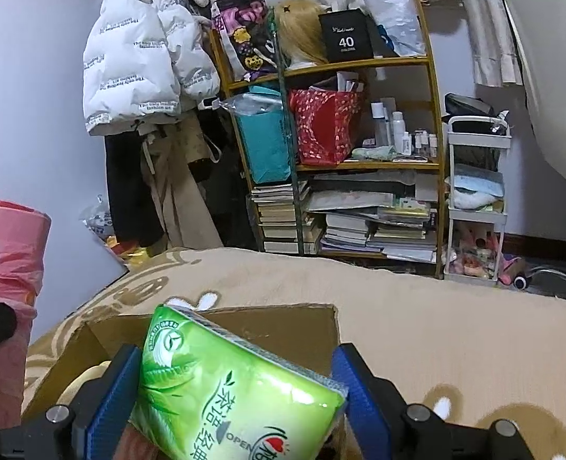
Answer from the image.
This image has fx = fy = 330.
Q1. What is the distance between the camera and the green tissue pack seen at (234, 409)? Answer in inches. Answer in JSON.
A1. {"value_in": 3.4}

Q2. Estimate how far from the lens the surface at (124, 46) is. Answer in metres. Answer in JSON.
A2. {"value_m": 0.761}

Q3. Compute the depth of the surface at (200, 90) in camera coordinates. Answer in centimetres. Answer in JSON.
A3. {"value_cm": 95.9}

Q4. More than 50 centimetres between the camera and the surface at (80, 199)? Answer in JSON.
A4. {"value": true}

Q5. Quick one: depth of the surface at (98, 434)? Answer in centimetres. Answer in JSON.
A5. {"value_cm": 6.0}

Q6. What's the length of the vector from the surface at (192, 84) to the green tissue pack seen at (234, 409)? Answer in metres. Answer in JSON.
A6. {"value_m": 1.032}

